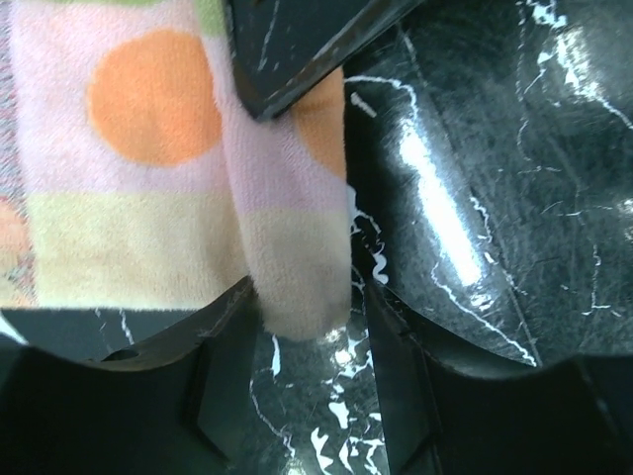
[request] In this picture, the towel @ <148, 195> is left of the gripper or right?
[reply] Left
[request] What distance along the pointing axis separates the jaws from the towel @ <148, 195>? (in mm) A rough figure will do.
[reply] 15 millimeters
